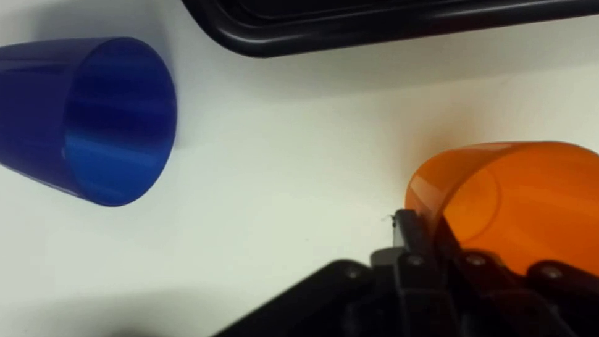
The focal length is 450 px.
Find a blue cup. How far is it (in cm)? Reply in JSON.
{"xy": [17, 102], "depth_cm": 18.3}
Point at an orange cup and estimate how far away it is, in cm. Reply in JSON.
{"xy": [572, 207], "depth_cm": 18.7}
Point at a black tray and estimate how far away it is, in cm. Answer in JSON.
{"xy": [370, 33], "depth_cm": 19.8}
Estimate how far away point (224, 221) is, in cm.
26.6
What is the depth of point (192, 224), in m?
0.27
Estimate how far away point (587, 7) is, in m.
0.19
